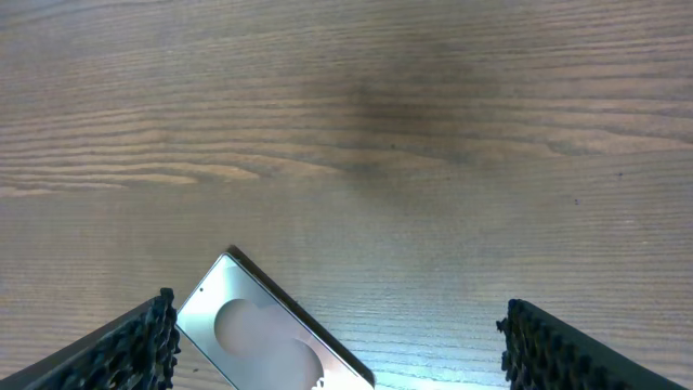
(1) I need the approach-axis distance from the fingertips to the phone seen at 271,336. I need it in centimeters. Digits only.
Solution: 13.1
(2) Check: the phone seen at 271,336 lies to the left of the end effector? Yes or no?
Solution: yes
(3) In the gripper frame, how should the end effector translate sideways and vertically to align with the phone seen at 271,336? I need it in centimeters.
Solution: 6.2 to the left / 15.2 down
